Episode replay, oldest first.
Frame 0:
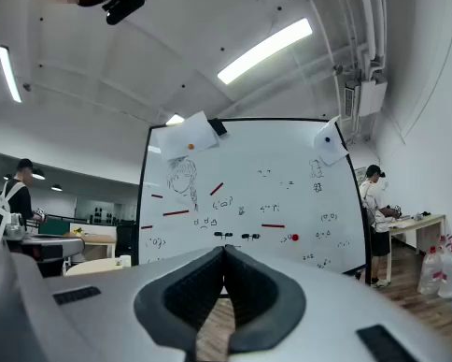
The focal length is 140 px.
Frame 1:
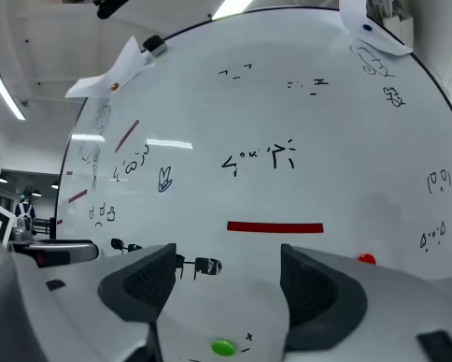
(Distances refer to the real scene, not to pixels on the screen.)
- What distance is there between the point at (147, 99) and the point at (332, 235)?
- about 0.39 m
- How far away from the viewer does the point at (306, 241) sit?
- about 0.13 m
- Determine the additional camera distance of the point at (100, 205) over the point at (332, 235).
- about 0.10 m
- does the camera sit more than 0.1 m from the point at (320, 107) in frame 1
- yes
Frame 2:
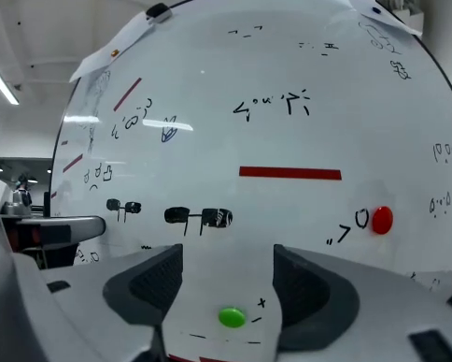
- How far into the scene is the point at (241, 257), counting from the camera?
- about 0.13 m
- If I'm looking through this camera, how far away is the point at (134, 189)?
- about 0.17 m
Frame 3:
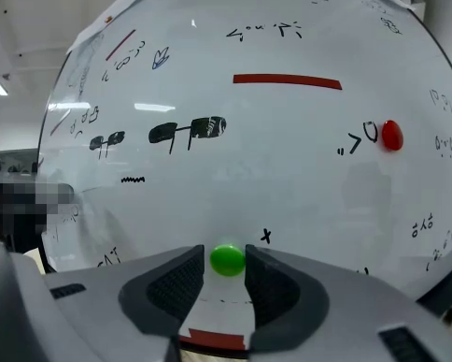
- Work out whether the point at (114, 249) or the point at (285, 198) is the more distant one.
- the point at (114, 249)
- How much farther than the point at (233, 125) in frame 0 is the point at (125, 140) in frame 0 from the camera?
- about 2.21 m
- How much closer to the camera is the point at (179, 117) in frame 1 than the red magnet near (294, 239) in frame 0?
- 0.36 m
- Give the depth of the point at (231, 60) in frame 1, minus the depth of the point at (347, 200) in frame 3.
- 0.12 m
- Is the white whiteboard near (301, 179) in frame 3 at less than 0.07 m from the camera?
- no
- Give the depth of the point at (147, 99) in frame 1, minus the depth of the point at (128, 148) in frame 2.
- 0.07 m
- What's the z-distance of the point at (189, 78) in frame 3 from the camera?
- about 0.13 m
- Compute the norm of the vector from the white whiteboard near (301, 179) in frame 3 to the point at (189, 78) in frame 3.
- about 0.15 m
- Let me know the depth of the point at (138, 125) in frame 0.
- about 2.93 m
